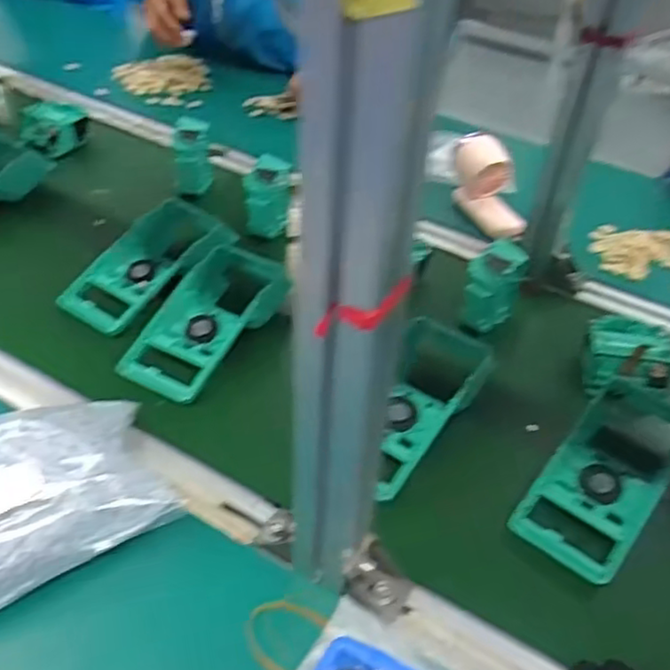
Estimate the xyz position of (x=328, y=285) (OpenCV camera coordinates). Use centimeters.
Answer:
(-0.3, -2.2, 30.5)

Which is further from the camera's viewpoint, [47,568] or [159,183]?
[159,183]

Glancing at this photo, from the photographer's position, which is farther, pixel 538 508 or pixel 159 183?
pixel 159 183

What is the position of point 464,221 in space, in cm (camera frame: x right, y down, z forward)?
(16.1, -14.1, 85.6)

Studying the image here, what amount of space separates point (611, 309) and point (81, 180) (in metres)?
0.659

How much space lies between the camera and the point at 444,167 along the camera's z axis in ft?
2.965

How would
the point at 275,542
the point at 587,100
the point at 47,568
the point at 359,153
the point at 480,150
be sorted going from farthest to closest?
the point at 480,150 → the point at 587,100 → the point at 275,542 → the point at 47,568 → the point at 359,153

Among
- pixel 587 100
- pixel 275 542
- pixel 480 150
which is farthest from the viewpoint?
pixel 480 150

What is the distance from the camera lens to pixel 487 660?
44.5 centimetres

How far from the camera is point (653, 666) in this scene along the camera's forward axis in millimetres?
508

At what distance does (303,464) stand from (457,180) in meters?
0.574

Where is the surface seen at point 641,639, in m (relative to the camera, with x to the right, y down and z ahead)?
(0.240, 0.238, 0.521)

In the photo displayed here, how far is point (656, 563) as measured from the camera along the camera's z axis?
54.2 centimetres

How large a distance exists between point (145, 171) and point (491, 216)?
0.452 meters

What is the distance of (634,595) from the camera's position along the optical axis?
53.9 cm

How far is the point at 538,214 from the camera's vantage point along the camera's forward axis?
0.725 meters

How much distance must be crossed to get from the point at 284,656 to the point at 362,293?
0.275m

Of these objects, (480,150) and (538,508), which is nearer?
(538,508)

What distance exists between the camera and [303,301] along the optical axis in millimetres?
320

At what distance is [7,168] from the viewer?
82.9cm

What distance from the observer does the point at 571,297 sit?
0.757 metres

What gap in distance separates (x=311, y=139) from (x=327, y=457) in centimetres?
18.5

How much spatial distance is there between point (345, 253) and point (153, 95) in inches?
35.05
